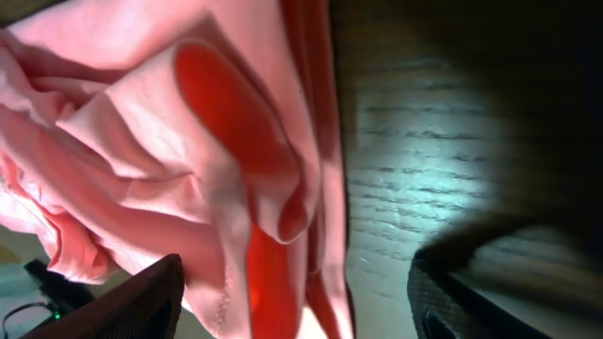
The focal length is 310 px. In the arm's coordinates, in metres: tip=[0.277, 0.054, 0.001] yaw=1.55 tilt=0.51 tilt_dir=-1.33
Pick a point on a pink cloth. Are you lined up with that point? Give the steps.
Pink cloth: at (171, 152)
Where the gripper would land: (298, 280)
Gap right in the picture ~ -0.044 m
Gap up in the picture ~ 0.034 m
Picture right, in the arm's axes = (cos(yaw), sin(yaw)) = (cos(1.55), sin(1.55)) = (0.021, 1.000)
Picture up, in the arm's axes = (-sin(yaw), cos(yaw)) = (-1.000, 0.021)
Move = gap right * picture right + gap up * picture up = -0.044 * (0.021, 1.000) + 0.034 * (-1.000, 0.021) = (-0.035, -0.043) m
Goal = tip + move = (0.277, 0.054) + (-0.035, -0.043) = (0.242, 0.011) m
Distance to move = sqrt((-0.035)**2 + (-0.043)**2) = 0.055 m
Lined up (within 0.02 m)? 0.055 >= 0.02, so no
